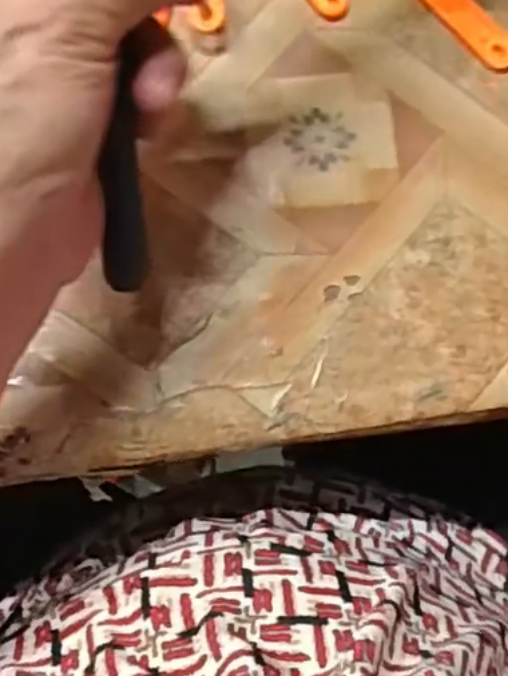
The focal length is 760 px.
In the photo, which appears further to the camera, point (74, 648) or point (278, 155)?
point (278, 155)

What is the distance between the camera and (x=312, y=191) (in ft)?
1.044

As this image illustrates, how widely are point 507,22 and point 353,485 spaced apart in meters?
0.244

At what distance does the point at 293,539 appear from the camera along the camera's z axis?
1.050 feet

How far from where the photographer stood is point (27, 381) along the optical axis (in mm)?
306

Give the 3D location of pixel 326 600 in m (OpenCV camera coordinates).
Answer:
(0.028, 0.102, 0.288)

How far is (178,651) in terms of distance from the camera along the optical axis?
10.60 inches

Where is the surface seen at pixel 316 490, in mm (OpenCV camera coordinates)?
(34, 83, 409)

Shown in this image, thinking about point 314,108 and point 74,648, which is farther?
point 314,108

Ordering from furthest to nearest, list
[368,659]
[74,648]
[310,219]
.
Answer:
1. [310,219]
2. [74,648]
3. [368,659]

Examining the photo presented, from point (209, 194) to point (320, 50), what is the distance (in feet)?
0.259

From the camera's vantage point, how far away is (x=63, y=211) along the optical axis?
0.223m

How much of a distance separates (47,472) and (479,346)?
183 mm

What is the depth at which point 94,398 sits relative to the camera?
304mm

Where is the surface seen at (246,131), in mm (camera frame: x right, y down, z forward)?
(-3, -86, 322)

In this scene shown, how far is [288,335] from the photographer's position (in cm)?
31.0

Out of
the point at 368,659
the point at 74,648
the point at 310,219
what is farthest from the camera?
the point at 310,219

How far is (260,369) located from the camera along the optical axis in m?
0.308

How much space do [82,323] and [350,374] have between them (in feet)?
0.360

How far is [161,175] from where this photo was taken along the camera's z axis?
1.041ft

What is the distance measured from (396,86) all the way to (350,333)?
0.357 ft

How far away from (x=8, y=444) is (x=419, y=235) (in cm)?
18.6

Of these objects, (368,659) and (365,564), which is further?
(365,564)
